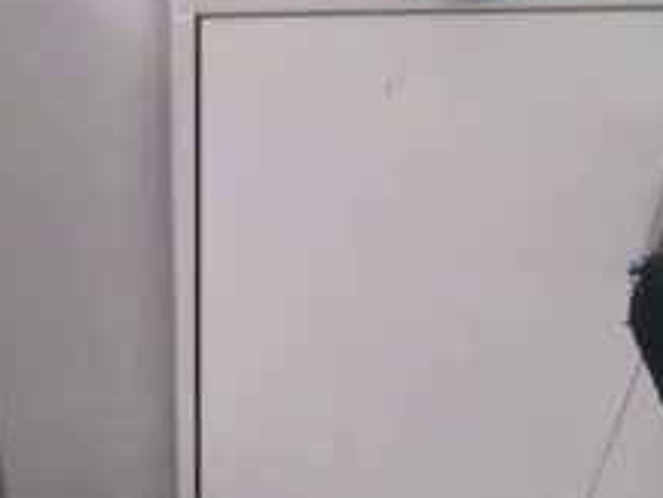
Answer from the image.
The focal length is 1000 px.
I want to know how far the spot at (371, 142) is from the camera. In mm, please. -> 472 mm
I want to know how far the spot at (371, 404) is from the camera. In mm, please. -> 565 mm
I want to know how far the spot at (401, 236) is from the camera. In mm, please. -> 505 mm
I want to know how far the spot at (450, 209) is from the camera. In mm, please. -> 500 mm
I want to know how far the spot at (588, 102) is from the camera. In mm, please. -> 478 mm
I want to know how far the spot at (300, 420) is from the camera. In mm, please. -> 565 mm
